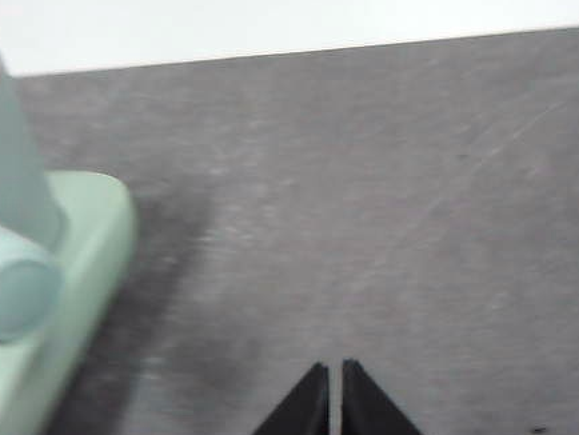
Is it point x=375, y=342 or point x=531, y=155 that's closer to the camera? Tell me briefly. Answer: Point x=375, y=342, by the look of it.
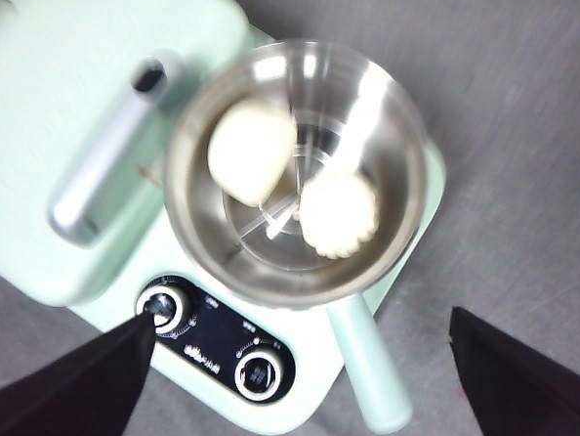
Is it point x=21, y=107 or point x=556, y=303 that's closer to the camera? Tell me briefly. Answer: Point x=21, y=107, by the look of it.
